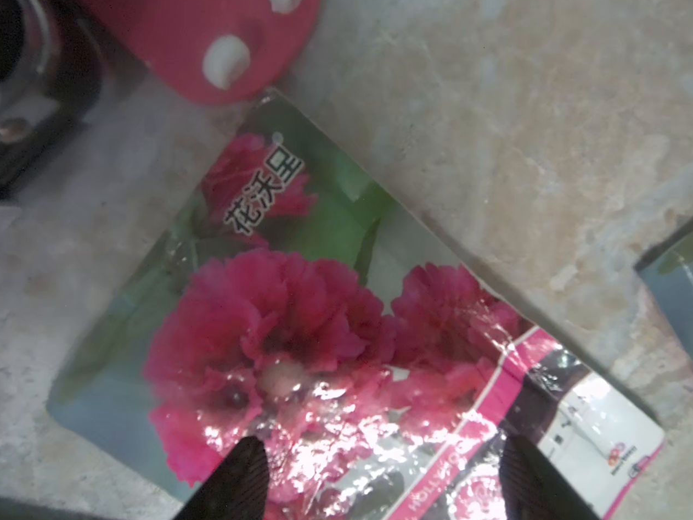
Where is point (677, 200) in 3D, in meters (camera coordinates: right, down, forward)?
(0.114, -0.019, 0.115)

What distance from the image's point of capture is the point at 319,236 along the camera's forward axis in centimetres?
11.3

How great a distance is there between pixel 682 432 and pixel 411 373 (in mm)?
109

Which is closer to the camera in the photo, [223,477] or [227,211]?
[223,477]

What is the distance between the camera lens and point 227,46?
0.320ft

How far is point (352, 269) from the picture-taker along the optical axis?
11.4 centimetres

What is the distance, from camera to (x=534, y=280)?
120 mm

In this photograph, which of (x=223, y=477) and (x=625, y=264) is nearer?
(x=223, y=477)

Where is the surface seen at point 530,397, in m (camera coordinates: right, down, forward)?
(0.063, 0.043, 0.121)

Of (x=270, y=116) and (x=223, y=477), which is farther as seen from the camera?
(x=270, y=116)

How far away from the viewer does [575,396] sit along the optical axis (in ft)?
0.41

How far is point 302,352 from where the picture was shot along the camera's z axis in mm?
116

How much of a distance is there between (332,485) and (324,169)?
94mm

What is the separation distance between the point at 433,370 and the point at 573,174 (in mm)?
76

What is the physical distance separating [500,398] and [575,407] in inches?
1.28

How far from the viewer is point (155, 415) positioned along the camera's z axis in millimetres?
122

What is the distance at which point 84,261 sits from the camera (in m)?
0.12

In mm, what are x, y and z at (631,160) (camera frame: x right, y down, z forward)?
(96, -31, 113)

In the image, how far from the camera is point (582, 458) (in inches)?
5.15

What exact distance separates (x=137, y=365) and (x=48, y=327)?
0.094 ft

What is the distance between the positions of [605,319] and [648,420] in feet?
0.13
